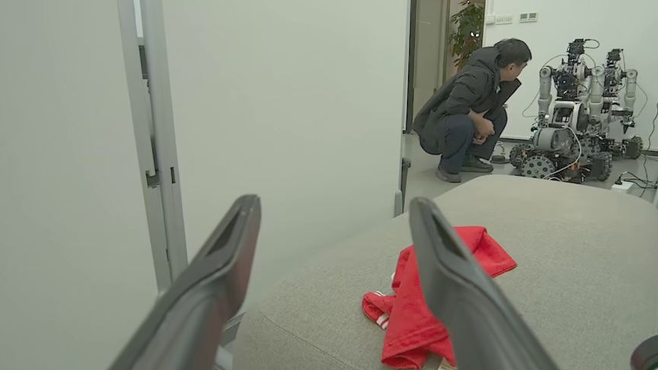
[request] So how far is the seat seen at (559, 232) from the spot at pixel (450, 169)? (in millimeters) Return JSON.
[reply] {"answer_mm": 1800}
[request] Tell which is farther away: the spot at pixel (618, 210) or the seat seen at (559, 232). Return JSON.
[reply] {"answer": "spot at pixel (618, 210)"}
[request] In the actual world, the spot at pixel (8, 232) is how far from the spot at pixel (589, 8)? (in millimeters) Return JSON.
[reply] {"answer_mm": 4321}
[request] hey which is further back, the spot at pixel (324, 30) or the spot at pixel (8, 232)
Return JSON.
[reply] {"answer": "spot at pixel (324, 30)"}
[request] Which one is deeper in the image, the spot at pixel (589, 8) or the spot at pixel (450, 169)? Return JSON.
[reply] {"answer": "spot at pixel (589, 8)"}
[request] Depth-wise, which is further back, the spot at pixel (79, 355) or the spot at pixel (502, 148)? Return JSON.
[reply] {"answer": "spot at pixel (502, 148)"}
